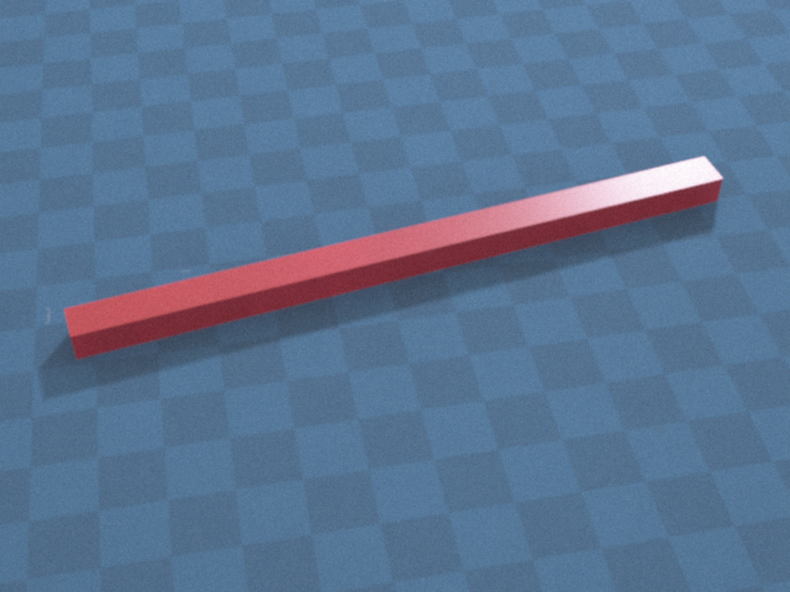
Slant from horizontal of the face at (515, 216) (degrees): 0
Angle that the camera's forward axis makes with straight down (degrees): 46
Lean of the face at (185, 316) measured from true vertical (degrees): 1
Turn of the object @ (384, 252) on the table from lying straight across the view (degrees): 19
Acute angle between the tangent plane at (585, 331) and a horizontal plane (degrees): 0
